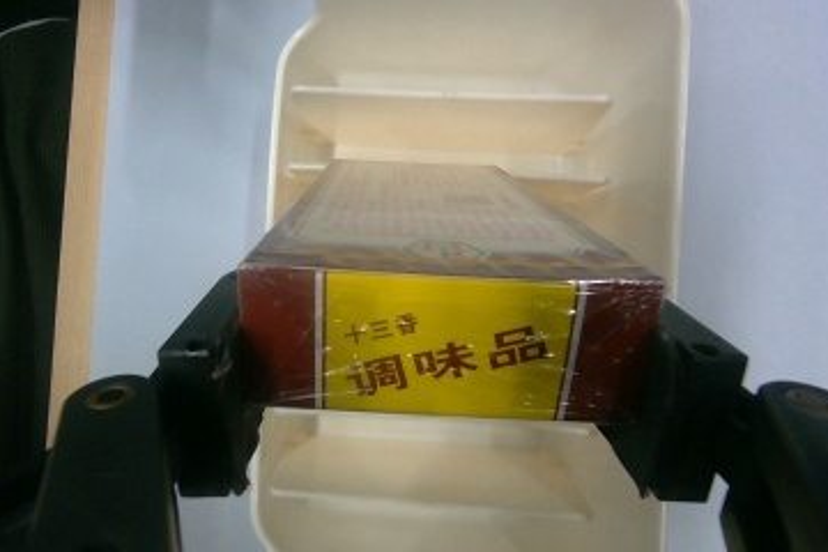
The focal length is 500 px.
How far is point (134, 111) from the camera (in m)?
0.26
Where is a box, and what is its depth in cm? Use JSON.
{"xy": [438, 302], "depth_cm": 6.9}
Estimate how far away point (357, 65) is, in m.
0.24
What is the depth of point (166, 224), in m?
0.26
